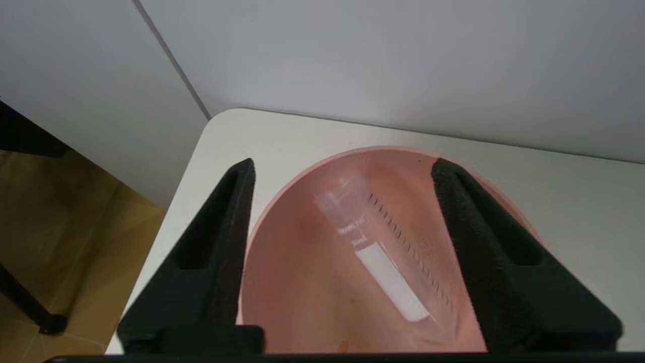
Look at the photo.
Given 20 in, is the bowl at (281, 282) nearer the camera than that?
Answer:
Yes.
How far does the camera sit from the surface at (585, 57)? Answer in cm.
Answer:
17.9 cm.
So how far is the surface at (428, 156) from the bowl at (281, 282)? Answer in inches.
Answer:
4.3 in.
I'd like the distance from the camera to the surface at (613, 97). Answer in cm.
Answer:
19.8 cm.
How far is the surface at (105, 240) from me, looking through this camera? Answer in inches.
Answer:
40.0 in.
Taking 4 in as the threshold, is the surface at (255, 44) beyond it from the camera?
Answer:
Yes.
